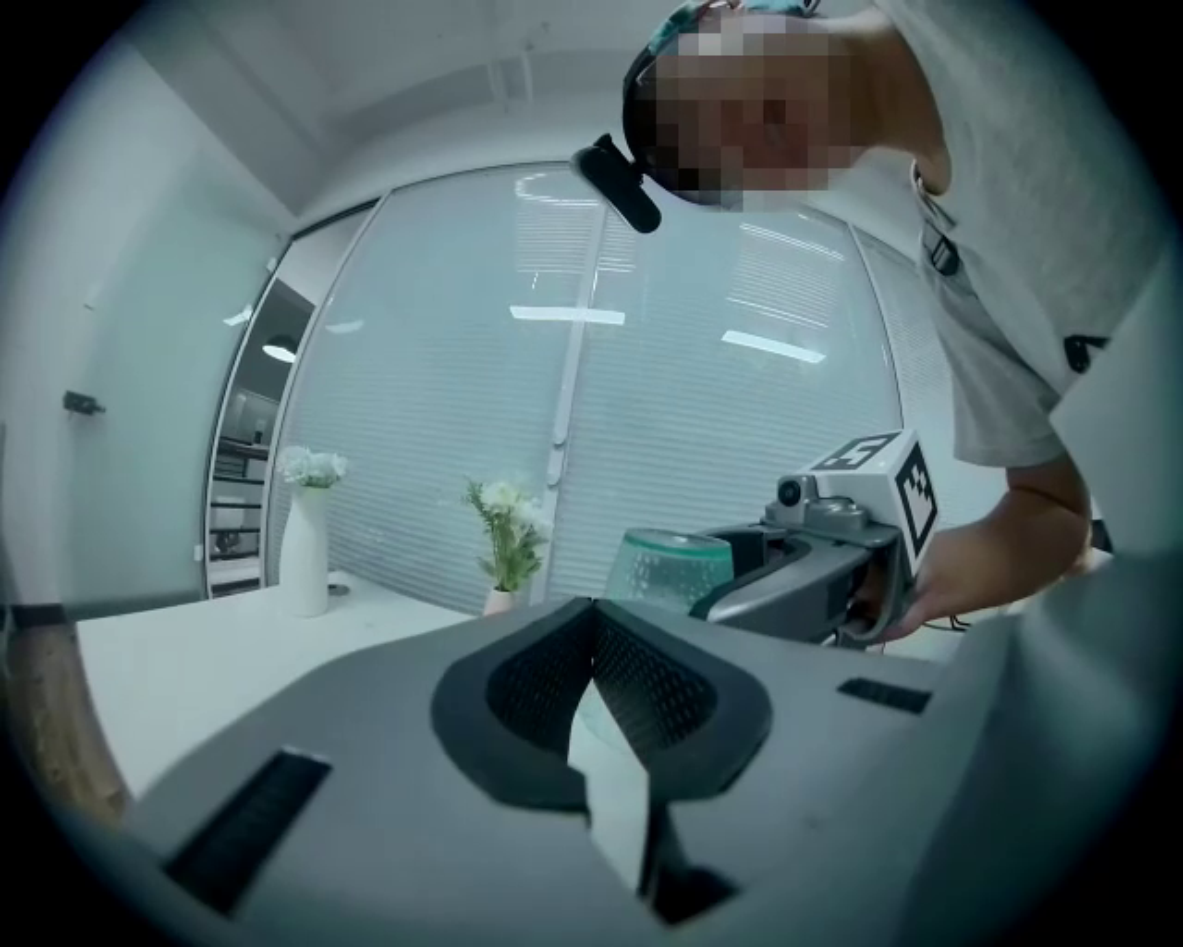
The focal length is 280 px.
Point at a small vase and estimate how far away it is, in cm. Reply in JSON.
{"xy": [500, 600], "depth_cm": 41.7}
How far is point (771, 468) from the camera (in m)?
0.644
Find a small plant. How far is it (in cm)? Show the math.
Location: (511, 518)
Endpoints: (499, 484), (522, 583)
Size in the image = √((522 − 499)² + (583 − 484)²) = 102 px
Actual size ≈ 17.2 cm
Depth = focal length × actual size ÷ size in the image = 280 × 17.2 ÷ 102 = 47.2 cm
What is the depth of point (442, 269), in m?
0.756
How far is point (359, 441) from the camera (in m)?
0.693
